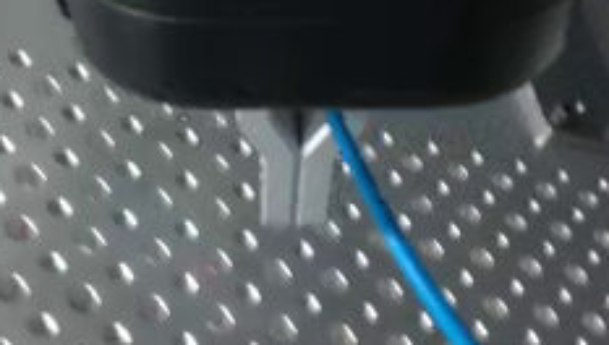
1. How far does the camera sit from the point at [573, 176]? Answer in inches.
Approximately 13.5 inches
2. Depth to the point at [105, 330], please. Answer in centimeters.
Approximately 22.0 centimeters
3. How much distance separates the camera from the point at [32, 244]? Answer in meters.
Approximately 0.226 meters
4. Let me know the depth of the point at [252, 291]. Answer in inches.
Approximately 9.7 inches
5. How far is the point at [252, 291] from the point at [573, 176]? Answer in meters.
Approximately 0.164 meters
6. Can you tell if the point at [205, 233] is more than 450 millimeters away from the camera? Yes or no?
No
